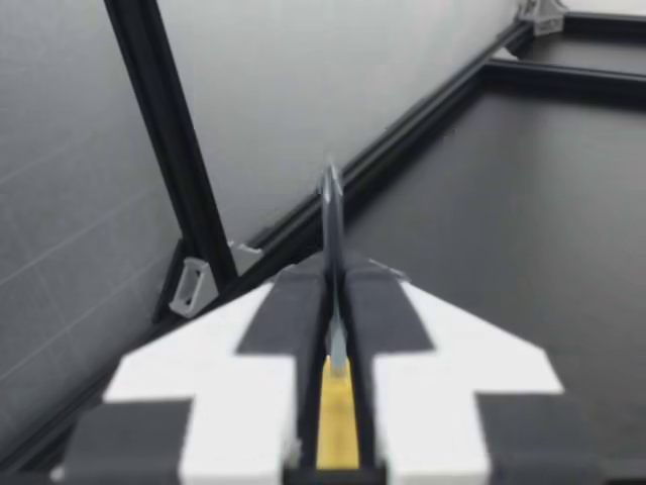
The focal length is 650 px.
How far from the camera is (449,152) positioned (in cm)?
56.3

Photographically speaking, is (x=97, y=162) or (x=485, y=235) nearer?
(x=97, y=162)

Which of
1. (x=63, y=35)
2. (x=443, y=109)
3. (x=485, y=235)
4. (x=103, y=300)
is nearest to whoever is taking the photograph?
(x=63, y=35)

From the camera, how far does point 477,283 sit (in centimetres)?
41.6

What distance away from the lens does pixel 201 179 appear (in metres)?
0.372

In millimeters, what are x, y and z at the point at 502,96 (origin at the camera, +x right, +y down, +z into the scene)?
(158, -142, 638)

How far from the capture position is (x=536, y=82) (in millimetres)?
646

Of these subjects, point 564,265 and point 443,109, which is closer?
point 564,265

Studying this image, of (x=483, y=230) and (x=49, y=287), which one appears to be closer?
(x=49, y=287)

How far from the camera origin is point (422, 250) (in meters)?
0.454

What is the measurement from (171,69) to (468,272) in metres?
0.225

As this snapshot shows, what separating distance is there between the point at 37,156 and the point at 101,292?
0.307ft

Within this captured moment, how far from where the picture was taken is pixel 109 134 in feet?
1.163

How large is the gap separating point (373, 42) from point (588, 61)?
0.912 feet

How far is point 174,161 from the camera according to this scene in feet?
1.165

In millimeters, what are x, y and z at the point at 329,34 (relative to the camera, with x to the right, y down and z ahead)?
(-10, -152, 479)

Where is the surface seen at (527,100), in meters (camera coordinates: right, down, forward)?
(0.178, -0.134, 0.623)

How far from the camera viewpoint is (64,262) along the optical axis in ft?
1.162

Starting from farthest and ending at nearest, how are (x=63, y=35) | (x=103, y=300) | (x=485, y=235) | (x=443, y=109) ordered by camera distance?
(x=443, y=109) > (x=485, y=235) > (x=103, y=300) > (x=63, y=35)

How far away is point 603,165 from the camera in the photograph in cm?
51.0

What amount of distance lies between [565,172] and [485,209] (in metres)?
0.080

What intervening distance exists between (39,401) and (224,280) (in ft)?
0.423

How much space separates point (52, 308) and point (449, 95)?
1.355ft
